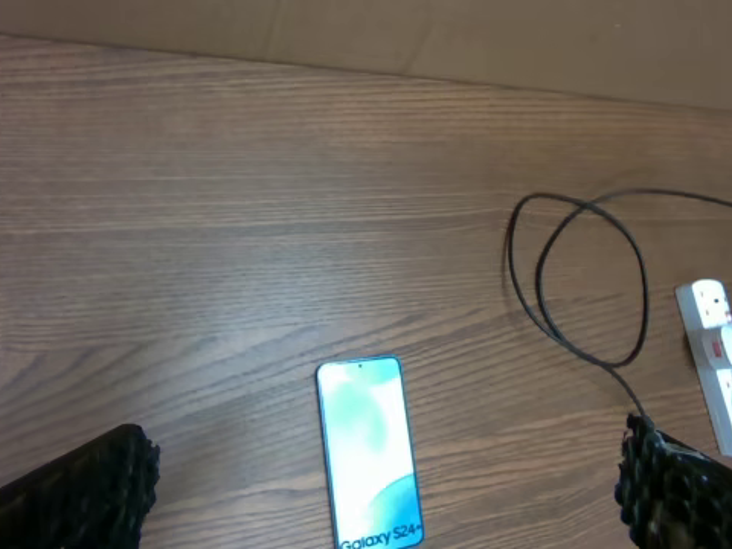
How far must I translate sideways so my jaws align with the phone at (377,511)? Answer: Left: 0.013 m
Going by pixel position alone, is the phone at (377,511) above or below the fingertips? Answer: Below
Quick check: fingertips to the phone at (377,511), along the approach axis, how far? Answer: ~0.209 m
